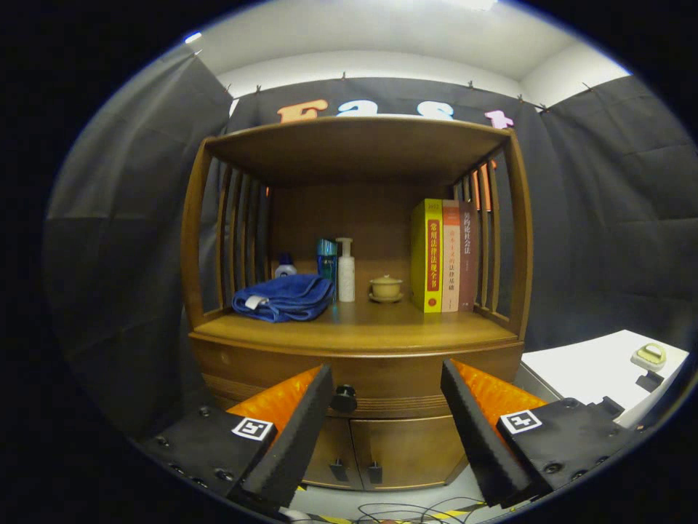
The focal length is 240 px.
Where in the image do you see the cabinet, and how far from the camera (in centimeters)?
[356,291], 70.0 centimeters

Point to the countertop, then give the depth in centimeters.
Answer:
(356, 331), 39.4 centimeters

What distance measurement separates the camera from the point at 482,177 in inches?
18.40

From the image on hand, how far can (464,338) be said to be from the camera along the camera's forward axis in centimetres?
32.7

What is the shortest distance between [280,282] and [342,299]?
206mm

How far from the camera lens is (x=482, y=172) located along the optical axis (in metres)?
0.47

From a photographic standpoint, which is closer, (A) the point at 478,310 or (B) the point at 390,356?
(B) the point at 390,356

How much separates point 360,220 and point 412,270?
230 millimetres

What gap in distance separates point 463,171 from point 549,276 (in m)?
0.76

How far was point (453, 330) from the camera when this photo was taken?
370mm

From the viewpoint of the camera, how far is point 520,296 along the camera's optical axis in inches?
11.76

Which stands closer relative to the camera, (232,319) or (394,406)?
(394,406)

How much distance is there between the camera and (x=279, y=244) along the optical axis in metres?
0.72

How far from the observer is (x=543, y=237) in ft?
2.67

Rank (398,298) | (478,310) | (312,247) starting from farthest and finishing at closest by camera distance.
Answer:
(312,247) → (398,298) → (478,310)

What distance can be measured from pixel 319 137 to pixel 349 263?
38.7 cm

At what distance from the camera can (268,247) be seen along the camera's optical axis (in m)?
0.71

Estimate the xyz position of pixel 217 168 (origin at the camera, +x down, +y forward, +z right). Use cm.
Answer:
(-55.8, 101.8, -70.7)

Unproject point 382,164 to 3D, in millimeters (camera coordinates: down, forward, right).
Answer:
(-278, 539, 75)
